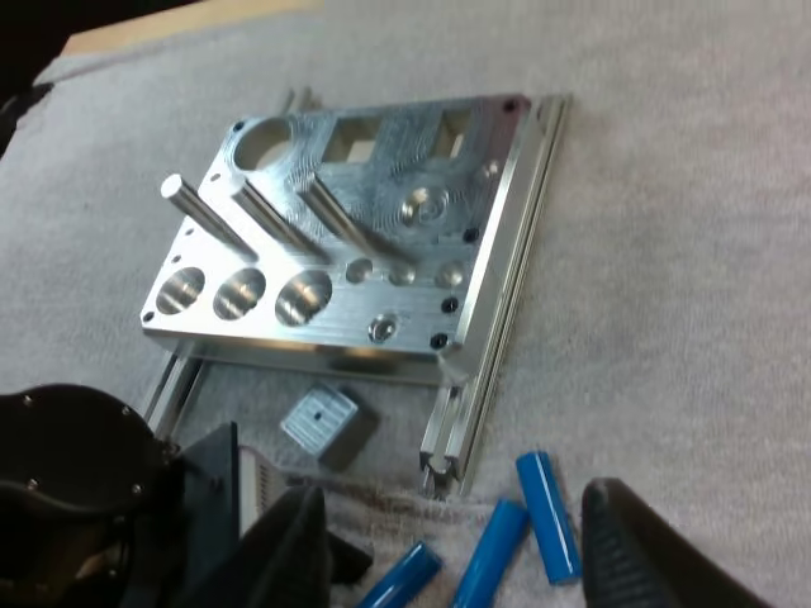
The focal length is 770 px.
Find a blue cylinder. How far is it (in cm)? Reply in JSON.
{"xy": [541, 493], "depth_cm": 39.6}
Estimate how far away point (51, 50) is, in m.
0.942
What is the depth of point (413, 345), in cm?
42.3
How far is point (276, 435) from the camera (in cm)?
50.6
